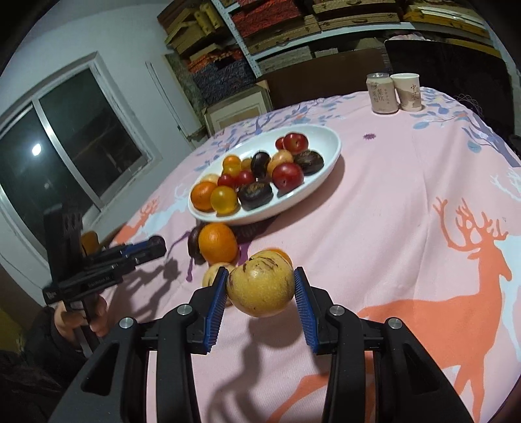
**Question:** To tow the dark fruit at <256, 194> over to the paper cup, which way should the robot drag it, left or right?
A) right
B) left
**Answer:** A

**Question:** To push the paper cup away from the pale yellow fruit at <259, 287>, which side of the paper cup does my hand go on, right or left, from the camera's view?
A) left
B) right
**Answer:** A

**Question:** Viewing this photo on a small screen that starts at the top and scrolls down, which of the paper cup or the pale yellow fruit at <259, 287> comes into view first?
A) the paper cup
B) the pale yellow fruit
**Answer:** A

**Question:** Suppose one were moved onto the camera's line of sight to the other, both keeping their distances. Which of the paper cup or the pale yellow fruit at <259, 287> would do the blocking?
A) the paper cup
B) the pale yellow fruit
**Answer:** B

